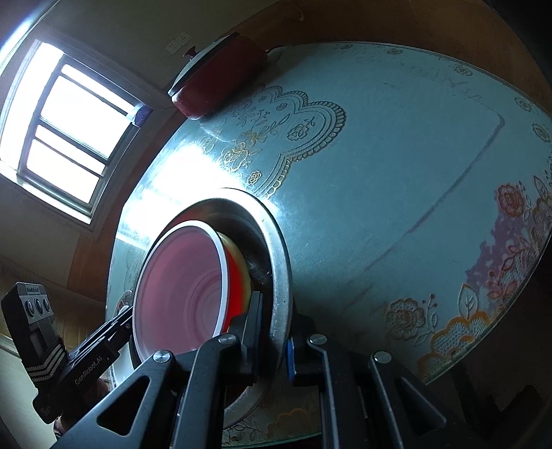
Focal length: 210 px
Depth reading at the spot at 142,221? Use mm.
503
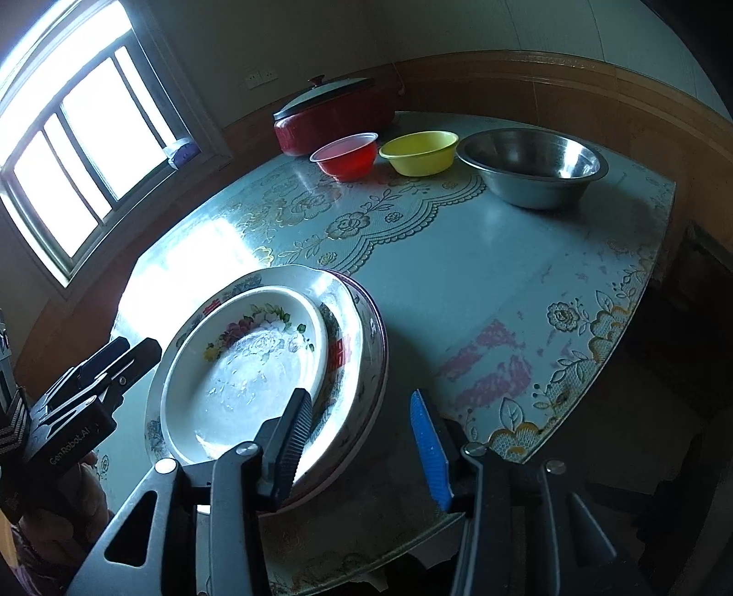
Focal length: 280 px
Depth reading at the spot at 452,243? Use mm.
250
